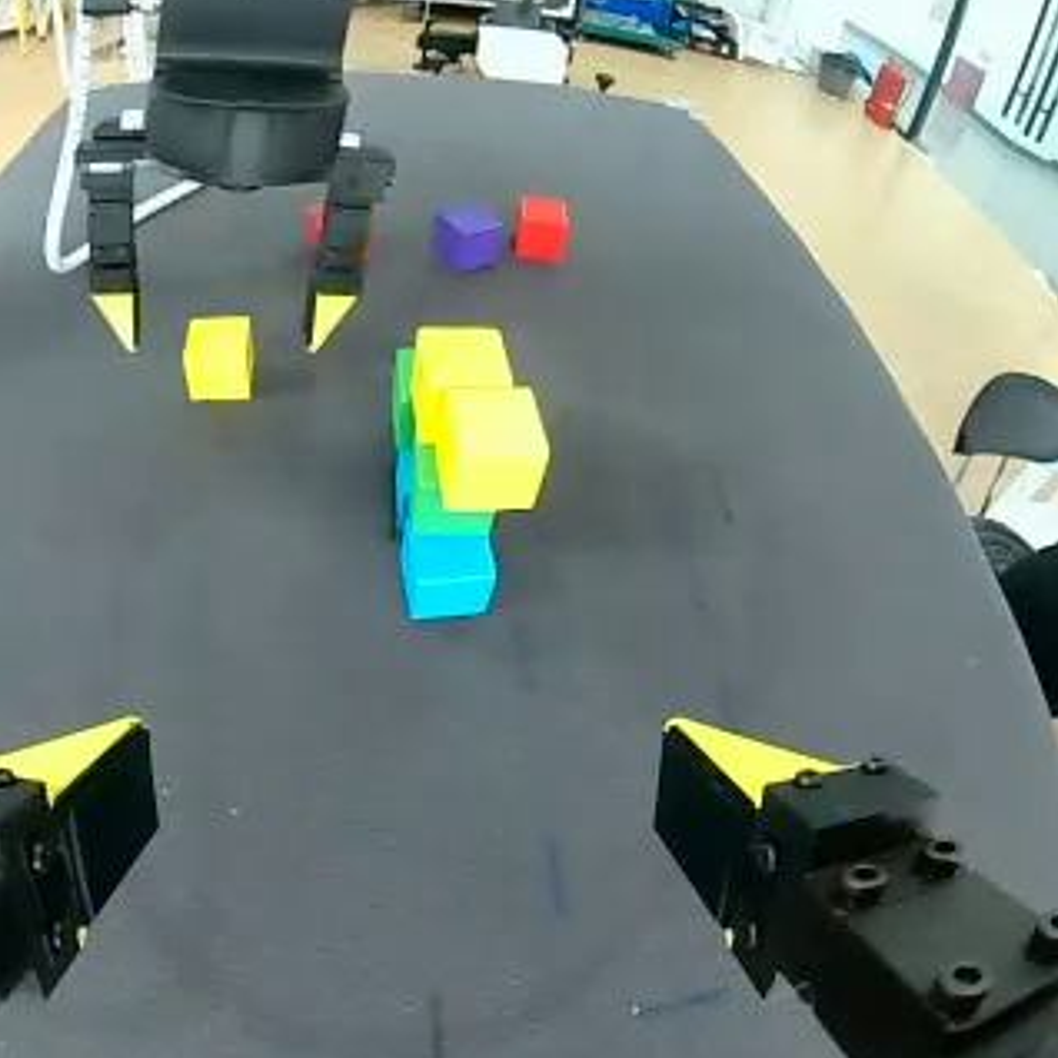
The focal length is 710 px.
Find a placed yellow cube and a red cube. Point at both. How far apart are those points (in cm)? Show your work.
Placed yellow cube: pixel (457, 357), depth: about 24.1 cm
Red cube: pixel (547, 224), depth: about 41.7 cm
Difference across the image: about 13.5 cm
Depth difference = 41.7 - 24.1 = 17.6 cm
Distance = sqrt(difference across the image^2 + depth difference^2) = sqrt(13.5^2 + 17.6^2) = 22.2 cm
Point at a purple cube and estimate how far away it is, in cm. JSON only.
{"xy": [470, 234], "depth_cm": 40.0}
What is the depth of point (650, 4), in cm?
308.1
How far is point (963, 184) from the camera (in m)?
2.824
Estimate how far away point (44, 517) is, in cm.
28.7
